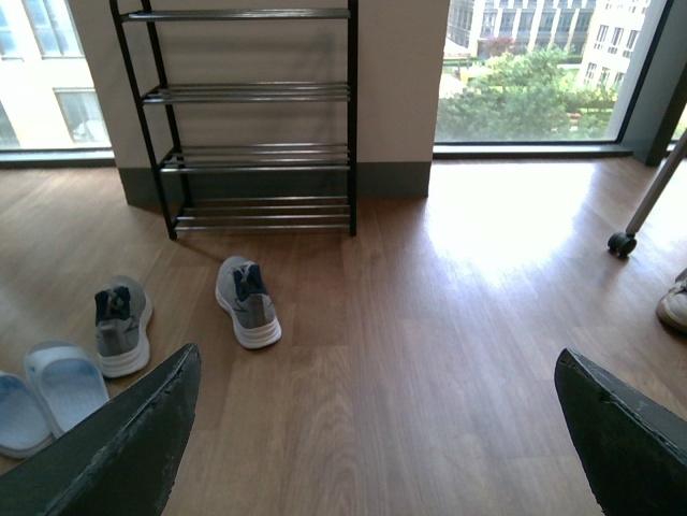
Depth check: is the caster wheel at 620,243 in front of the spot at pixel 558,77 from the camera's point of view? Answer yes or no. yes
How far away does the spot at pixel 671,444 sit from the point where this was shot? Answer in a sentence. The spot at pixel 671,444 appears at a camera distance of 6.8 cm.
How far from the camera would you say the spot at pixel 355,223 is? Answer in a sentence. The camera is separated from the spot at pixel 355,223 by 115.0 cm.
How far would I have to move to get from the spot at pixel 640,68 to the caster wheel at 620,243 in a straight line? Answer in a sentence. A straight line from the spot at pixel 640,68 to the caster wheel at 620,243 would be 89.8 cm long.
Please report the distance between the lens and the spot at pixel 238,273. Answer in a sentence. The z-distance from the camera to the spot at pixel 238,273 is 80.3 cm.
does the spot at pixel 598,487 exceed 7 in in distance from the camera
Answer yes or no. no
